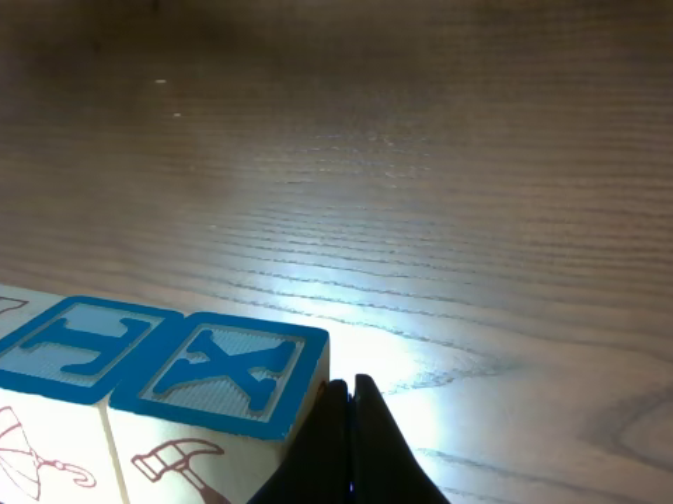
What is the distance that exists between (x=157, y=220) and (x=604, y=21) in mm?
230

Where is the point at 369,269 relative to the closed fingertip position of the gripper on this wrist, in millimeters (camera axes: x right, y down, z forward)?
(17, -26, 133)

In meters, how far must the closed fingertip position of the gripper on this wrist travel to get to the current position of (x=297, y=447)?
0.03

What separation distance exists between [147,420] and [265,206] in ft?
0.53

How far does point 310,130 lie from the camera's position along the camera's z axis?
21.9 cm

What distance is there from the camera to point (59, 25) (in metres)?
0.23

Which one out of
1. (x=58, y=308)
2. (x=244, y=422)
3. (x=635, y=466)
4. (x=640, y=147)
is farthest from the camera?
(x=635, y=466)

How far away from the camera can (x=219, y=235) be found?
0.24m

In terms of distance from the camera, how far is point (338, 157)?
0.22m

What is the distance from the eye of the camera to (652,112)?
18.8cm

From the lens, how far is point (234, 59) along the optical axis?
0.717 feet

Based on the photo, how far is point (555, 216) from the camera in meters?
0.20

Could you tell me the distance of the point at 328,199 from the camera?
225mm

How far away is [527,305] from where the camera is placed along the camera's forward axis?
0.22 meters

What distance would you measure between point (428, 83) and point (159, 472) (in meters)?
0.18

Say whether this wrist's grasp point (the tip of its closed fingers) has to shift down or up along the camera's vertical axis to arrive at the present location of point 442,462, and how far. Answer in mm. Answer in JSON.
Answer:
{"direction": "down", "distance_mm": 79}

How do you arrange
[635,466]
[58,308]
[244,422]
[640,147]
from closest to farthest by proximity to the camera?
[244,422] < [58,308] < [640,147] < [635,466]

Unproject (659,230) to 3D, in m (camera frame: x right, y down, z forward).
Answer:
(0.142, -0.010, 0.198)

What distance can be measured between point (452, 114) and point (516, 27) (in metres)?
0.04

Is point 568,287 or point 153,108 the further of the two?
point 153,108

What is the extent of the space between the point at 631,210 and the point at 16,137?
318 millimetres

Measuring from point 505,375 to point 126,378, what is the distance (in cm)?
19.1

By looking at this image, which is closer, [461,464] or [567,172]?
[567,172]

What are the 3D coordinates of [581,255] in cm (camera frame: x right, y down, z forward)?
(11.2, 0.2, 20.7)

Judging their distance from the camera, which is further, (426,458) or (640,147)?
(426,458)

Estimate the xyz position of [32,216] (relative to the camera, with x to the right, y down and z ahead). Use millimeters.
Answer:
(-177, -21, 263)

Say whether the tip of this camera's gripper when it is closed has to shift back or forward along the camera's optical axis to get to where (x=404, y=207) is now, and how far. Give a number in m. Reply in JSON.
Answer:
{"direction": "forward", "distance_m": 0.123}
